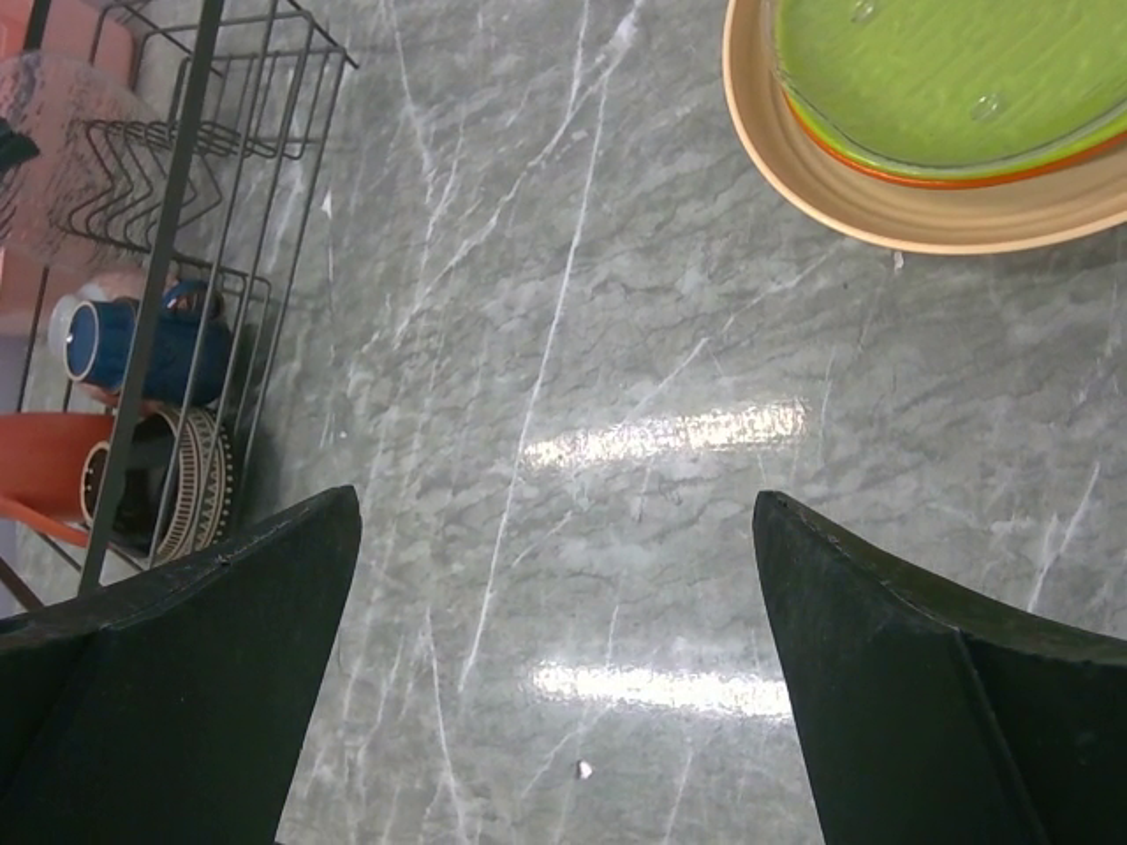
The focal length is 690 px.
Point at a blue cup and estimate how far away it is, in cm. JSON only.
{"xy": [99, 335], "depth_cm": 41.0}
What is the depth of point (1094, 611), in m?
0.226
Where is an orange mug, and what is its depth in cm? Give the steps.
Position in the image: (44, 448)
Edges: (33, 529), (58, 412)
Apparent size = sqrt((58 - 33)^2 + (529 - 412)^2) = 120 px
True size: about 8.4 cm
Distance = focal length * true size / apparent size = 690 * 8.4 / 120 = 48.3 cm
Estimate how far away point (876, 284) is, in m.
0.273
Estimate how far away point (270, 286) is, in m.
0.495
